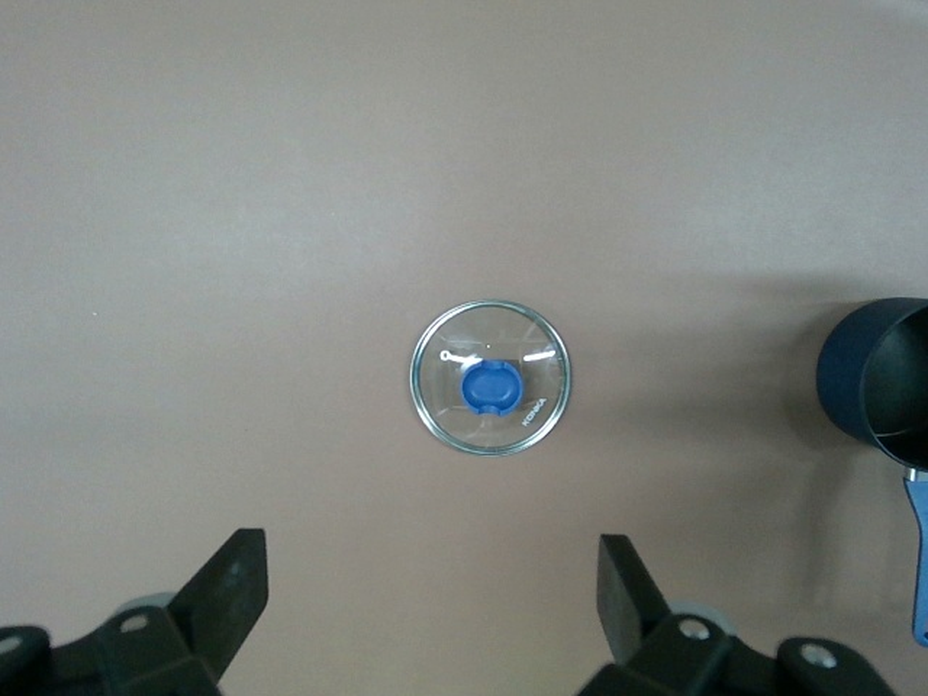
Looking at the lid, how wide is it?

17.1 cm

What is the distance between the camera and the pot?

59.9 cm

